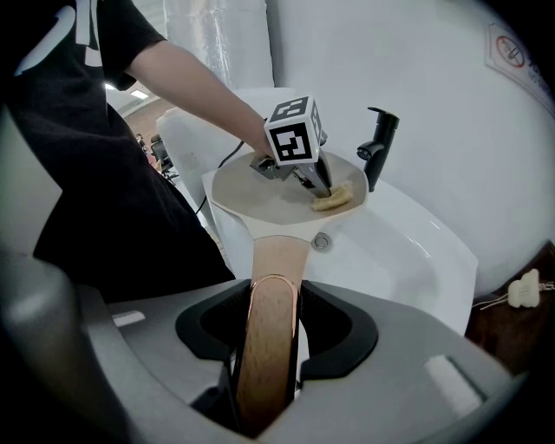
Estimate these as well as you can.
The picture puts the spot at x=381, y=175 at a depth of 313 millimetres.
A string stretched from the spot at x=380, y=140 to the spot at x=346, y=107 would measure 196 millimetres.
Of the spot at x=199, y=131 and the spot at x=380, y=140, the more distant from the viewpoint is the spot at x=199, y=131.
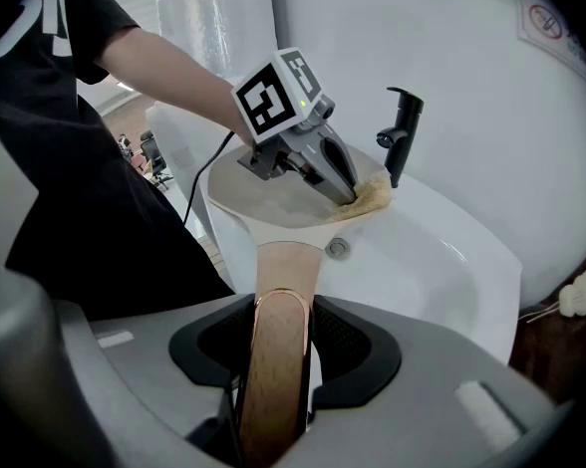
The picture puts the spot at x=422, y=259 at a depth of 217 millimetres.
A string stretched from the spot at x=304, y=111 to the spot at x=384, y=252 would measure 258 millimetres.
Of the spot at x=171, y=184 and the spot at x=354, y=314, the more distant from the viewpoint is the spot at x=171, y=184.
